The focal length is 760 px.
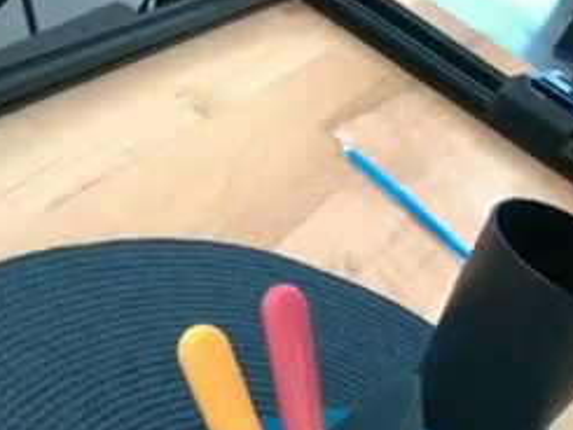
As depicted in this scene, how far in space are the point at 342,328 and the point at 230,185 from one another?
0.120 meters

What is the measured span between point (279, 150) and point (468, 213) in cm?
14.5

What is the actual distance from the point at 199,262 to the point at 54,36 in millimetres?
182

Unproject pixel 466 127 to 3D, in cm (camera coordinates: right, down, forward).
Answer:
(15.5, -7.6, 64.1)

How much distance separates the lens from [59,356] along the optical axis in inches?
13.85

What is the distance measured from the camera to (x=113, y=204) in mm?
436

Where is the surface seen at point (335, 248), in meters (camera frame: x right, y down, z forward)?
(0.031, 0.021, 0.469)

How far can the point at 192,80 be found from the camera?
54.7 centimetres

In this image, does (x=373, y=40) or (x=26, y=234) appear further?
(x=373, y=40)

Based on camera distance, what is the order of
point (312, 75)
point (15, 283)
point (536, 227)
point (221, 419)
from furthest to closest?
point (312, 75) → point (15, 283) → point (536, 227) → point (221, 419)

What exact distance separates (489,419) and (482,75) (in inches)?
17.78

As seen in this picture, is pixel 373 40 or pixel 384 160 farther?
pixel 373 40

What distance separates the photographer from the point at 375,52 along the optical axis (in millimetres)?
680

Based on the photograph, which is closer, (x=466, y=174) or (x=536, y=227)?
(x=536, y=227)

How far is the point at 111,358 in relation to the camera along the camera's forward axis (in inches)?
14.17

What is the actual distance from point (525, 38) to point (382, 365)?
2.813 m

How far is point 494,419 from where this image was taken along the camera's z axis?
298mm

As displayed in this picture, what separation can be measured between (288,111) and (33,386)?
289mm

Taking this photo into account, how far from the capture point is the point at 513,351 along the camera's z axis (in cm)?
28.1

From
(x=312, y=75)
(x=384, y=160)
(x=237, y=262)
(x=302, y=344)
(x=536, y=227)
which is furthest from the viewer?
(x=312, y=75)

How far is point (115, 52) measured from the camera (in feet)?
1.701

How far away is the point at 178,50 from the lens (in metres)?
0.571

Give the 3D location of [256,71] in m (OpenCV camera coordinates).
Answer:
(-0.019, -0.106, 0.586)
